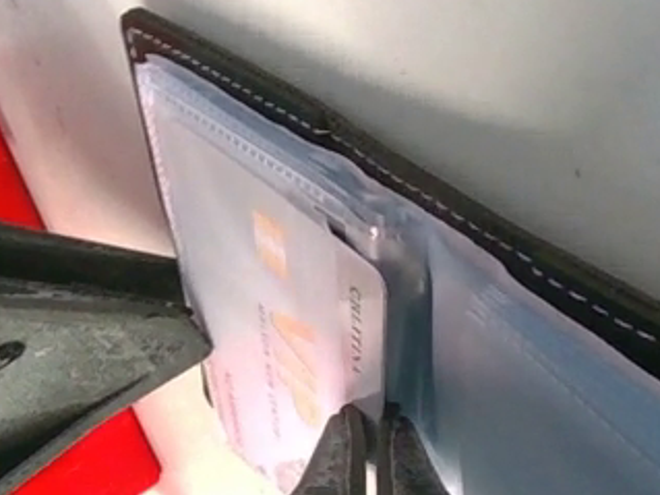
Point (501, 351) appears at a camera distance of 0.116 m.
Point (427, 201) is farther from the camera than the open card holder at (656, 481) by 0.021 m.
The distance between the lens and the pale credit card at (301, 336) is 0.151 m.
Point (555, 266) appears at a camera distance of 0.110 m.
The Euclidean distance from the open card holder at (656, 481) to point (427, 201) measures 0.047 m.
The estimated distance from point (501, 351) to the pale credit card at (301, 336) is 0.044 m.
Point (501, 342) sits 0.116 m from the camera.
